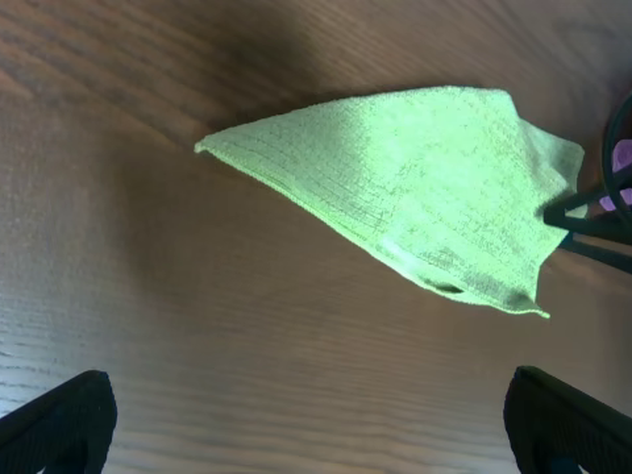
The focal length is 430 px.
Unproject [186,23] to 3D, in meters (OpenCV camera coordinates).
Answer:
(-0.077, -0.127, 0.251)

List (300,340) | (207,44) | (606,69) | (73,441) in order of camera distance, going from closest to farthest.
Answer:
(73,441), (207,44), (300,340), (606,69)

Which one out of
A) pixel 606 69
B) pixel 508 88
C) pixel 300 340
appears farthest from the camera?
pixel 606 69

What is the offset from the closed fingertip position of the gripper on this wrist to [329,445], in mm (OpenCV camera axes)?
(13, 108, 195)

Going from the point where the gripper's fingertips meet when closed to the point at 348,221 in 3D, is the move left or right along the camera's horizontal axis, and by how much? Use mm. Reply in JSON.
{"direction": "right", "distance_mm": 26}

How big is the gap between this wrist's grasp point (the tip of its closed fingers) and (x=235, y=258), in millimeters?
173

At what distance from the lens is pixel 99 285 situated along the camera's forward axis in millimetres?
223

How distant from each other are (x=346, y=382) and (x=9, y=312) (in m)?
0.21

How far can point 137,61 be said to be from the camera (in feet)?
0.78

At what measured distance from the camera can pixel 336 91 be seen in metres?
0.30

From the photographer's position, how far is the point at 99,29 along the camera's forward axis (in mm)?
227

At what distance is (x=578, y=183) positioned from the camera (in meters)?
0.44

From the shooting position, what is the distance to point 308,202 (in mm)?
280

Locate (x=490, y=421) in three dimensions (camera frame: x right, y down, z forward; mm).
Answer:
(149, 158, 368)

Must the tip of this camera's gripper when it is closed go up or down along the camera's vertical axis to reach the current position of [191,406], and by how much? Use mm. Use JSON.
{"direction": "down", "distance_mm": 64}

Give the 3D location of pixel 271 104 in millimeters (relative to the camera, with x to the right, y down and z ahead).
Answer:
(-29, -86, 276)

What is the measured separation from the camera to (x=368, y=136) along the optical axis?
11.76 inches

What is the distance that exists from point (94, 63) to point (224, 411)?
0.691 ft

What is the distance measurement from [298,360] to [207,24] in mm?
218

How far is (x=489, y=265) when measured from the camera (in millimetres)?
354

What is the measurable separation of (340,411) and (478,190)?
0.657ft

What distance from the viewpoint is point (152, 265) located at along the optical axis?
23.7cm

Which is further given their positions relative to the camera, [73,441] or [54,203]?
[54,203]

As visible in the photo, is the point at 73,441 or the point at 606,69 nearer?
the point at 73,441

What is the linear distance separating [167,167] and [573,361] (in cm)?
42.0

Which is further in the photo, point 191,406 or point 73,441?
point 191,406

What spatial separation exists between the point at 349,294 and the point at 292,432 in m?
0.10
